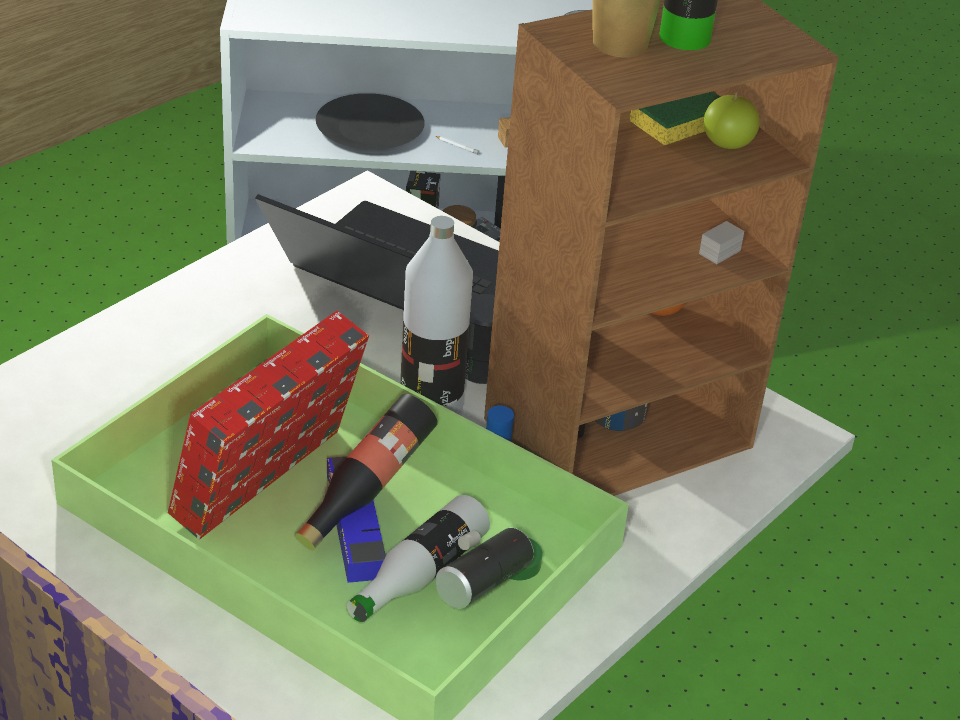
<question>Estimate the distance from the camera to the block at (721, 242).</question>
<answer>I'd estimate 2.14 m.</answer>
<question>Give the depth of the bottle at (421, 555) relative to the camera.</question>
<answer>It's roughly 2.05 m from the lens.</answer>
<question>farther from camera: the spot at (589, 523) than the spot at (832, 645)? (yes/no)</question>
<answer>No.</answer>
<question>From where the camera is, is the spot at (469, 365) the more distant one compared to the spot at (178, 650)? (yes/no)</question>
<answer>Yes.</answer>
